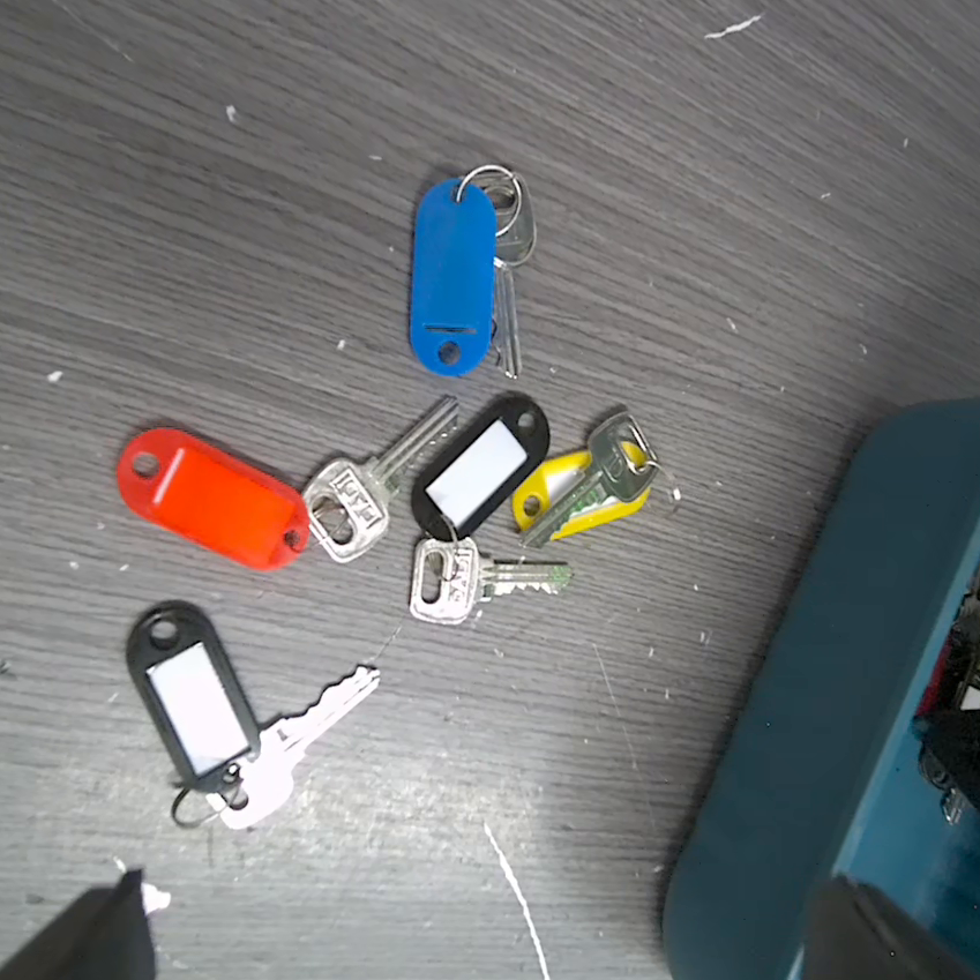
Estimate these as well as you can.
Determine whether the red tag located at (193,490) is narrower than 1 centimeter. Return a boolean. false
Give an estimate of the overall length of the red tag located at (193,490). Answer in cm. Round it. 5 centimeters
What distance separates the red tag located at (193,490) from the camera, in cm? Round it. 19 centimeters
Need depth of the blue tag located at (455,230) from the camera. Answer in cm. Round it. 21 centimeters
